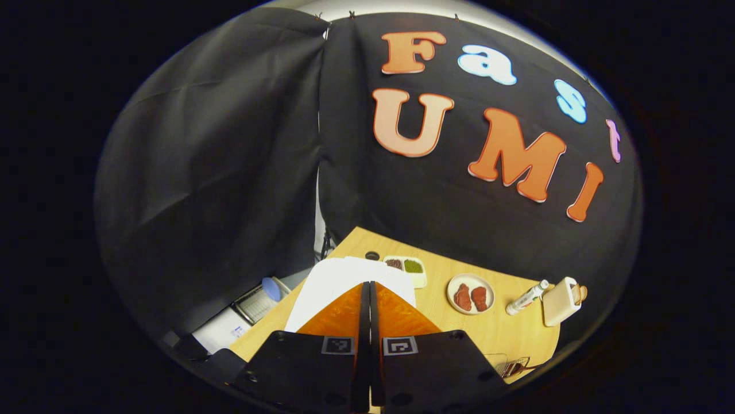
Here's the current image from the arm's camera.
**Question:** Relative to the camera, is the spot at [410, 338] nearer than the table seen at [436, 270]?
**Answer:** Yes

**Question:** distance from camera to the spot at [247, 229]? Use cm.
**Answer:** 68.6

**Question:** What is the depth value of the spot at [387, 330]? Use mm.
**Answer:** 79

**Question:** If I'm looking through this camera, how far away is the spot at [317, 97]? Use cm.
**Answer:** 75.4

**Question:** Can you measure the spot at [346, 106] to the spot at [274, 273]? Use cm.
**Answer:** 117.6

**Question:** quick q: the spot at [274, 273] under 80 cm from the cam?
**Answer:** No

